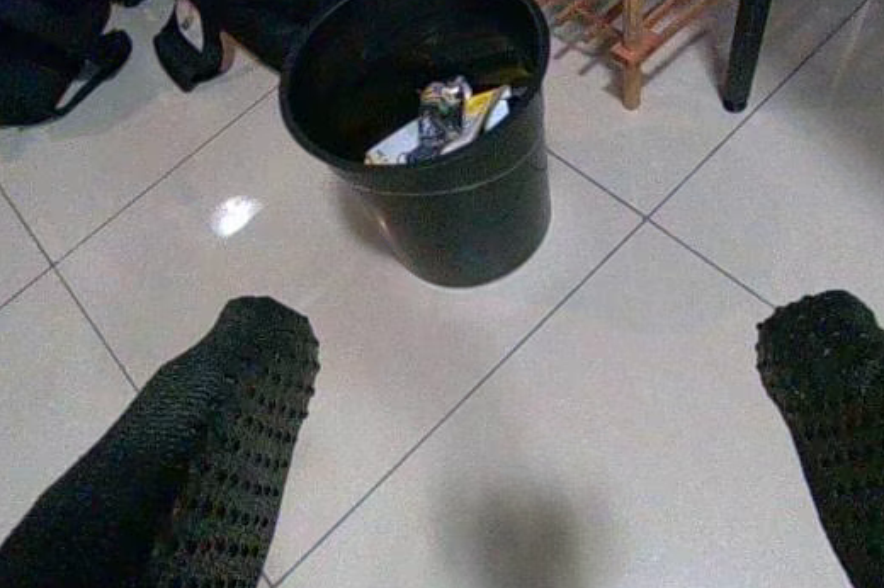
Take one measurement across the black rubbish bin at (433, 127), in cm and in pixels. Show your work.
Real span: about 22.8 cm
Edge pixels: (290, 129), (543, 126)
Apparent span = sqrt((543 - 290)^2 + (129 - 126)^2) = 253 px
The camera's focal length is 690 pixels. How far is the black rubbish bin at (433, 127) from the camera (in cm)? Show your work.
Distance from the camera = focal length * real span / apparent span = 690 * 22.8 / 253 = 62.2 cm
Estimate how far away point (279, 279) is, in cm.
85.3
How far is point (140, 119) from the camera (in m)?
1.029
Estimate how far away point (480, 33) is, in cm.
73.3
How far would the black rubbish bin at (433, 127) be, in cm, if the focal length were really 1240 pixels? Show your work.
Distance from the camera = focal length * real span / apparent span = 1240 * 22.8 / 253 = 111.7 cm
